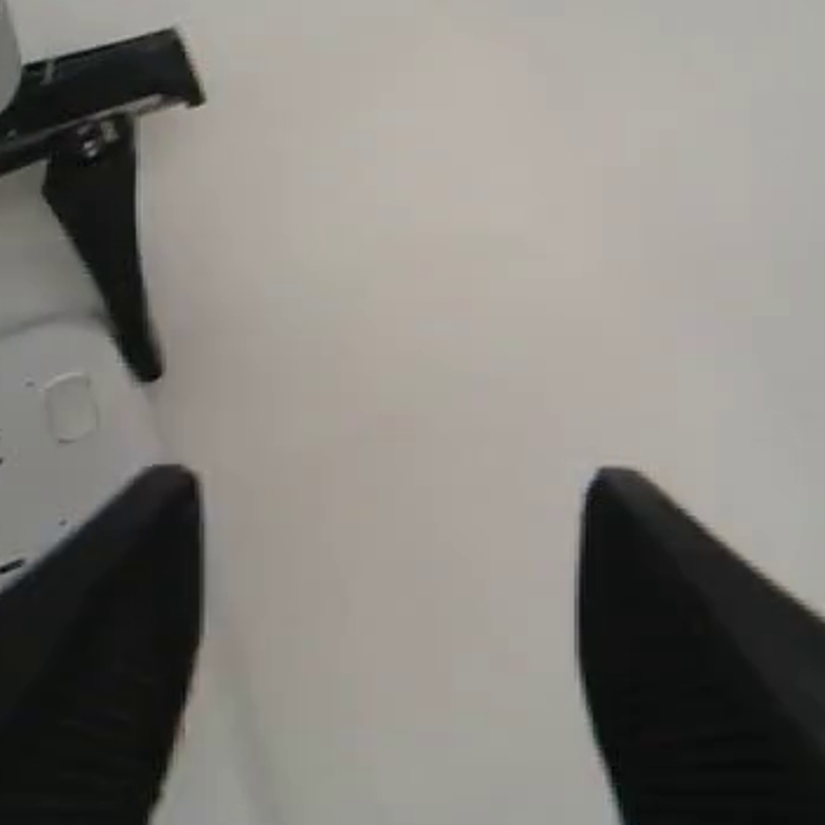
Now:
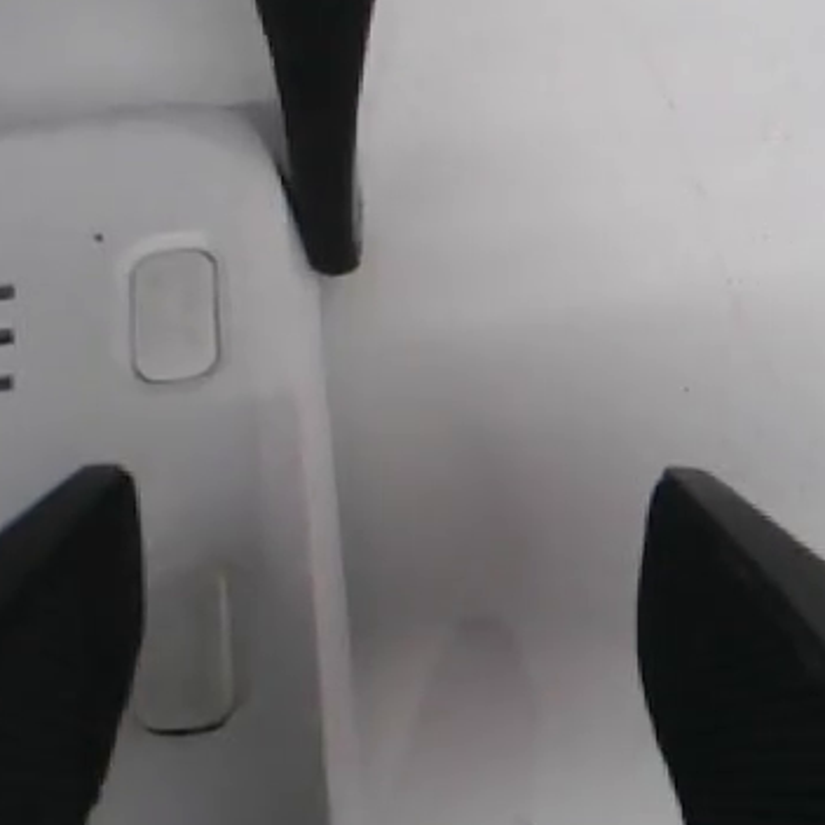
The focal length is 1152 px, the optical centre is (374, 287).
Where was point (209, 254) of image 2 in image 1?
[84, 378]
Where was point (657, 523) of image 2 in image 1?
on the gripper
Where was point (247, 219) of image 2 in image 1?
[100, 359]
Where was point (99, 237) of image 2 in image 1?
[29, 384]
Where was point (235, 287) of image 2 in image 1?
[101, 391]
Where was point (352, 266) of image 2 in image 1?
[160, 373]
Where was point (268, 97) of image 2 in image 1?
[103, 301]
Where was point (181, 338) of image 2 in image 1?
[79, 420]
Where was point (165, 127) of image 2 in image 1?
[52, 325]
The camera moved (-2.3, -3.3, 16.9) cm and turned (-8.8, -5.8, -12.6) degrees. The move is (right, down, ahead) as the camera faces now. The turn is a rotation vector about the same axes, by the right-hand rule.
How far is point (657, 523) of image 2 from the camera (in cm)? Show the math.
In image 1: it moves with the camera, so can't triangulate
Depth ≈ 11.3 cm
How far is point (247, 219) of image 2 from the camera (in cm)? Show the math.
In image 1: (100, 359)
Lens distortion: small
With the camera's turn undone = (100, 359) rotated by (8.8, 5.8, 12.6) degrees = (229, 135)
Parallax in y = 135 − 219 = -84 px
Pixels from centre = 135 − 287 = -152 px
Depth = (focal length × move down − pixels from centre × move ahead) / parallax = (1152 × (-3.3) − (-152) × 16.9) / (-84) = (-3801.6 − (-2568.8)) / (-84) = -1232.8 / (-84) = 14.7 cm
